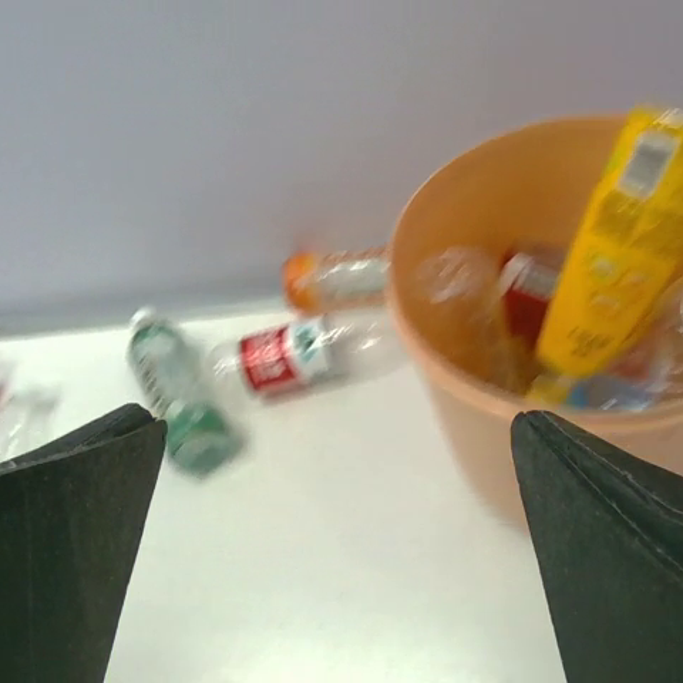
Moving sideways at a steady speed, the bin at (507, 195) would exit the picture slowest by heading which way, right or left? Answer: left
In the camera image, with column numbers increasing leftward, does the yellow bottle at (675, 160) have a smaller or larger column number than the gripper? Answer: smaller
